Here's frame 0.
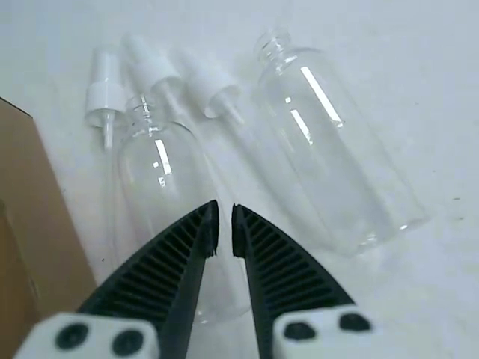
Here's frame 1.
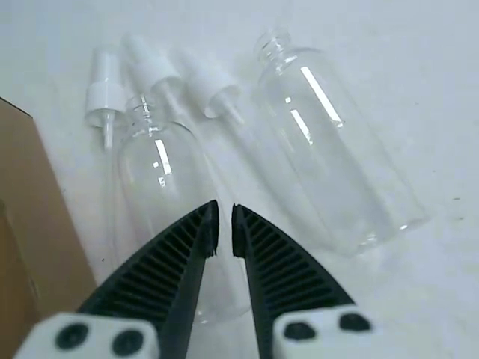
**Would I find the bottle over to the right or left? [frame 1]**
right

